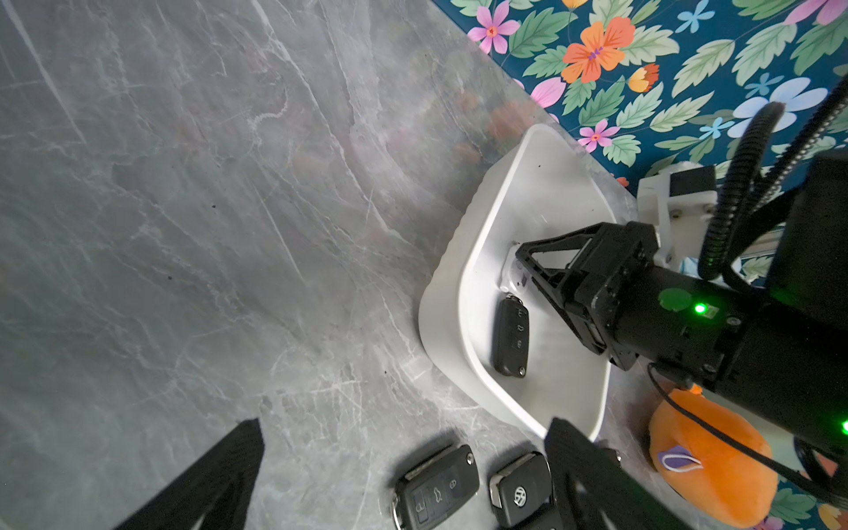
the black car key at pixel 510,341 distance along gripper axis: 14 centimeters
the black car key at pixel 510,341 offset left or right: 9 centimeters right
